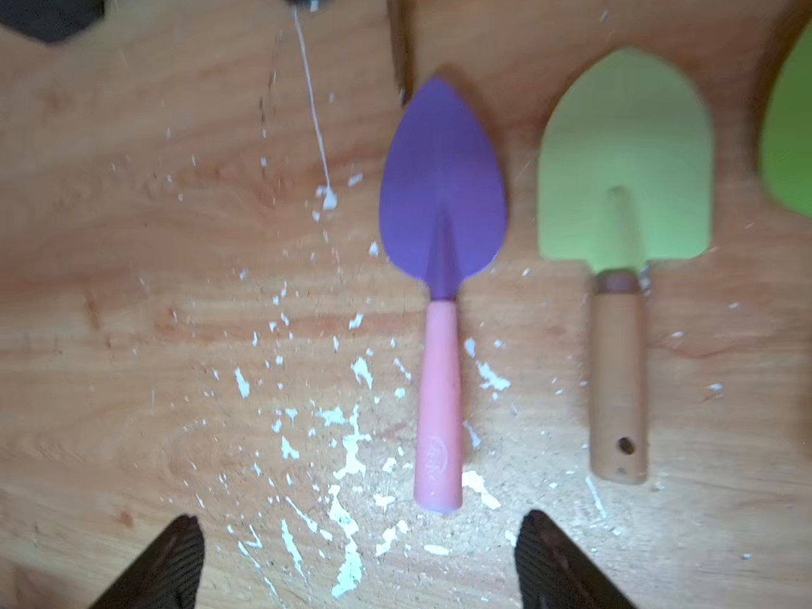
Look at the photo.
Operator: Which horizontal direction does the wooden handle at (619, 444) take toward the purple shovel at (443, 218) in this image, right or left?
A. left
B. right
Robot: A
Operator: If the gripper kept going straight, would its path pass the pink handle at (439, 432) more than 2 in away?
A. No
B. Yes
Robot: B
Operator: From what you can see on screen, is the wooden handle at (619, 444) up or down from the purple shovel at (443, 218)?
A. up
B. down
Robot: B
